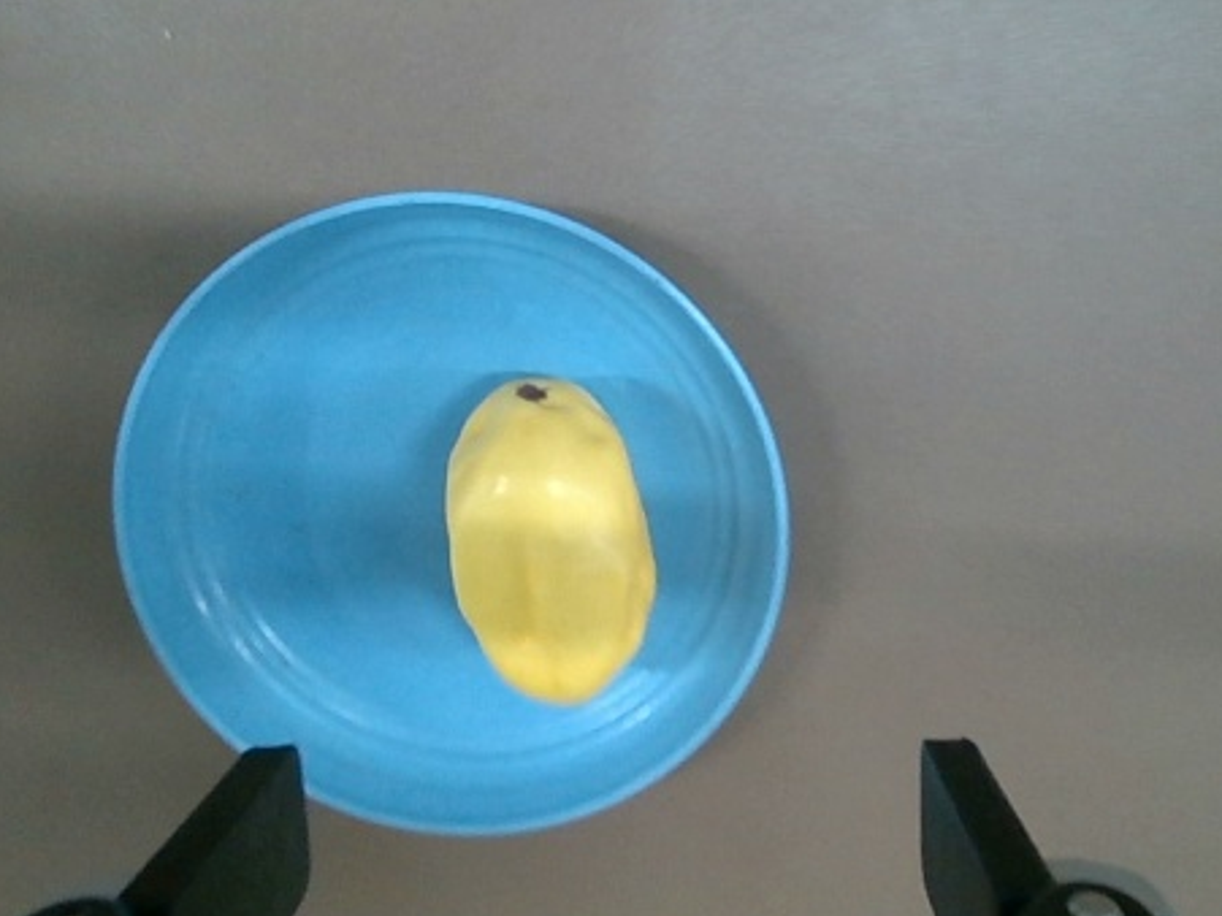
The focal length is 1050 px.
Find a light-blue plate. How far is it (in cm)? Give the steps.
Position in the image: (307, 394)
Opposite edges: (115, 513), (787, 513)
Size in the image = 787 - 115 = 672 px
Real size ≈ 19.6 cm
Depth = focal length · real size / size in the image = 1050 · 19.6 / 672 = 30.6 cm
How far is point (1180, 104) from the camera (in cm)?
29.1
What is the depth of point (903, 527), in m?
0.321
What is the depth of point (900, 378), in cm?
31.1
